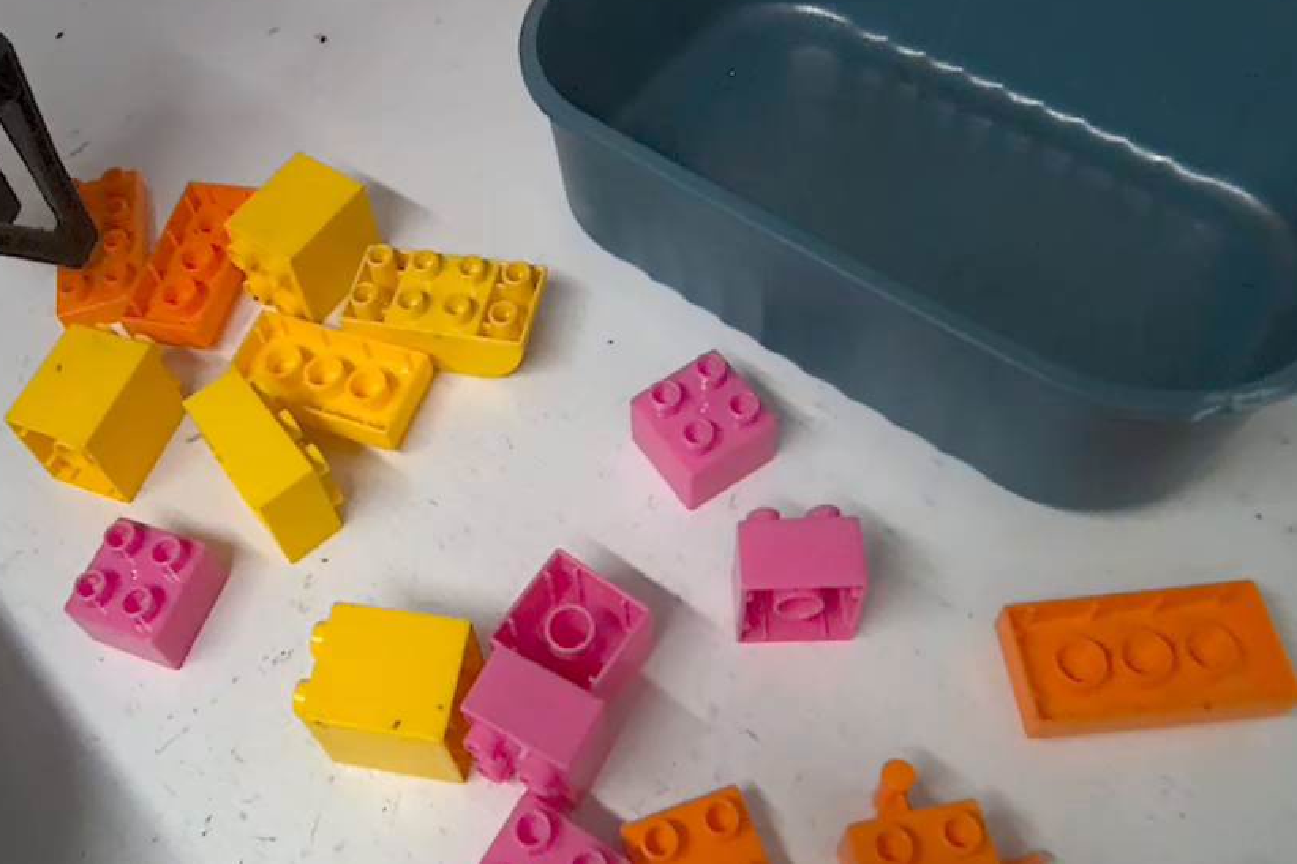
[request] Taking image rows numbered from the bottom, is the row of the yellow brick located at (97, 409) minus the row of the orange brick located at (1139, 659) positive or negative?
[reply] positive
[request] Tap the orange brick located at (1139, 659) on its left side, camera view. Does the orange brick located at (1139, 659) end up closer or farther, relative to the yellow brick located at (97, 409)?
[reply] farther
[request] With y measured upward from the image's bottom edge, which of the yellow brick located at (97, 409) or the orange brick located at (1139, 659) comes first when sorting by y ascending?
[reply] the orange brick
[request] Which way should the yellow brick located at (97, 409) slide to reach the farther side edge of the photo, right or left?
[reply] right
